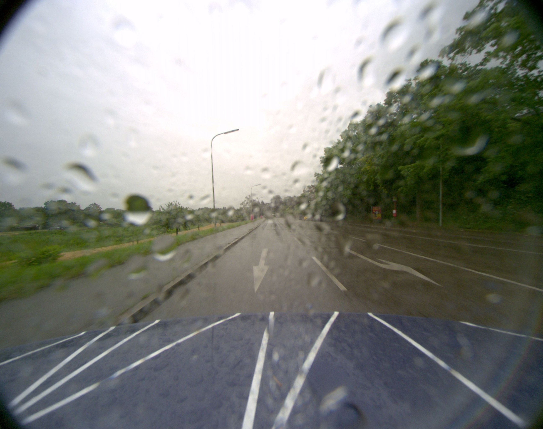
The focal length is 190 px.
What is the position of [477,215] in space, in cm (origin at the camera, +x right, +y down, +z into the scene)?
(1558, -8, 1447)

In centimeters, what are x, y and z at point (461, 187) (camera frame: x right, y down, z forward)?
(1718, -264, 1737)

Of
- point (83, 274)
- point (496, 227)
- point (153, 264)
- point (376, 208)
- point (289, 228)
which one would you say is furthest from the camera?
point (376, 208)

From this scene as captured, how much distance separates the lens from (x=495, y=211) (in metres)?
14.3

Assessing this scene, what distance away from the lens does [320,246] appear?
30.7ft

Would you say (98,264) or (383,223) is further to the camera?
(383,223)

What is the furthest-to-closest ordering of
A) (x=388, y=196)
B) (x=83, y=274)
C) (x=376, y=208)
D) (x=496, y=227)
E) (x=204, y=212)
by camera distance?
(x=204, y=212) > (x=388, y=196) > (x=376, y=208) > (x=496, y=227) > (x=83, y=274)

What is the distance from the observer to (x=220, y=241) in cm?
1112

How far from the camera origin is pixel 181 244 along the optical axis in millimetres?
9337

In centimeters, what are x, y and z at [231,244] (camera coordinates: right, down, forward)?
(-218, 148, 1015)

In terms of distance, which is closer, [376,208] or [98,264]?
[98,264]

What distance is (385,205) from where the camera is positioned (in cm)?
2775

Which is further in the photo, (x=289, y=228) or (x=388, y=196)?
(x=388, y=196)

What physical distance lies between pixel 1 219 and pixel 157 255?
11839 cm

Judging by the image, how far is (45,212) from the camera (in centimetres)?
7481

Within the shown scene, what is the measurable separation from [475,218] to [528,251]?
9355 mm

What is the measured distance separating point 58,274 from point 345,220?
36.8 m

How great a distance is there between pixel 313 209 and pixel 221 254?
1894 inches

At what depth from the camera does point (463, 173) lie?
2013 centimetres

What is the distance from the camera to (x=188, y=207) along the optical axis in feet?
112

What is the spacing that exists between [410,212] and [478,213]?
10.8 meters

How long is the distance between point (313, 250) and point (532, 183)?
56.8 feet

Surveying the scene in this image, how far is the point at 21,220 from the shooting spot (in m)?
76.2
